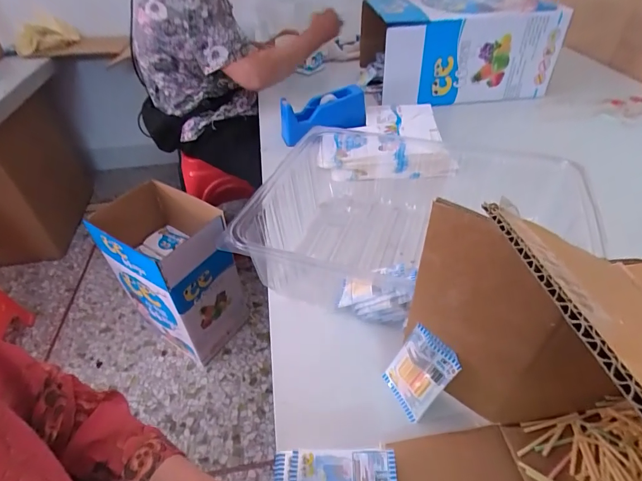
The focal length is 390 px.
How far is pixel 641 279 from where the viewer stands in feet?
0.781

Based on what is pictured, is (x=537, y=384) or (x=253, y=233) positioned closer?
(x=537, y=384)

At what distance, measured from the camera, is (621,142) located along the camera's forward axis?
3.264 ft

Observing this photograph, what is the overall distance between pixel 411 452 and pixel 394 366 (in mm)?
91

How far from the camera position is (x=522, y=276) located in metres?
0.301

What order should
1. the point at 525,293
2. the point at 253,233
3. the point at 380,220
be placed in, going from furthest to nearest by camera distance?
1. the point at 380,220
2. the point at 253,233
3. the point at 525,293

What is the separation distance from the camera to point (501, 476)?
385mm

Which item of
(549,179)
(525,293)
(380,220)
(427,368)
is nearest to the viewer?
(525,293)

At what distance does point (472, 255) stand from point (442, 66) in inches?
32.85

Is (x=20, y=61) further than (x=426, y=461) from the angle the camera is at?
Yes

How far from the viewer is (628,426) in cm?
39.4

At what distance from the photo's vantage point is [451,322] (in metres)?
0.391

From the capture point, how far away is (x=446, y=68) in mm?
1016

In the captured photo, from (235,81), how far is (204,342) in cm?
75.1

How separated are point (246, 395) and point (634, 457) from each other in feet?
3.079

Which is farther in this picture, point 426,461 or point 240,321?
point 240,321

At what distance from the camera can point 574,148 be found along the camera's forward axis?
101.4 centimetres

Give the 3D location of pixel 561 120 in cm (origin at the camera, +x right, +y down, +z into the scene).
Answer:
(59.9, -30.0, 96.1)

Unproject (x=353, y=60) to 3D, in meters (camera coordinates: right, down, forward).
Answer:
(0.100, -0.552, 1.182)

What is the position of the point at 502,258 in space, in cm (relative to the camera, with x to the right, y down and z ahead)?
(14.4, 1.4, 30.6)

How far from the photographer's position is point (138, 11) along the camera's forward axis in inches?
35.73

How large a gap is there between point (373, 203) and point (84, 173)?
4.721ft

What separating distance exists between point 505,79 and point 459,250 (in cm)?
91.3
